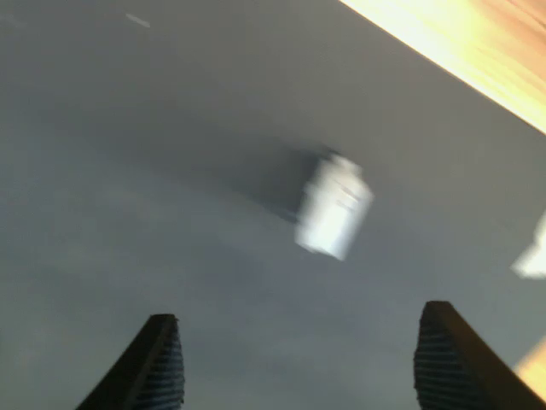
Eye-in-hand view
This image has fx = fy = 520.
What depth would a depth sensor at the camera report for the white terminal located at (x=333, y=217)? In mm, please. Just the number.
160

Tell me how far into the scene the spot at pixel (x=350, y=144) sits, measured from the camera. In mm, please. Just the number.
175

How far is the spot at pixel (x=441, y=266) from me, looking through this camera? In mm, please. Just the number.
193

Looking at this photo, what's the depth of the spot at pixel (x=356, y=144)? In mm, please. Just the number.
175

